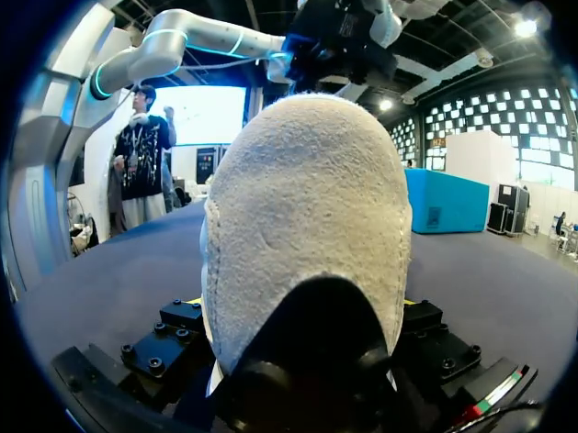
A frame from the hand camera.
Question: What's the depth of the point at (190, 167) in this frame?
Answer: 174.8 in.

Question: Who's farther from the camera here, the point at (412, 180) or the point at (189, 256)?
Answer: The point at (412, 180).

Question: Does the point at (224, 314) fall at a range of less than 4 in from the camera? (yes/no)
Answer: Yes.

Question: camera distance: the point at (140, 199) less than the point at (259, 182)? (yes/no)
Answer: No.

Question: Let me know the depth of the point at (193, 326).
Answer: 2.6 in.

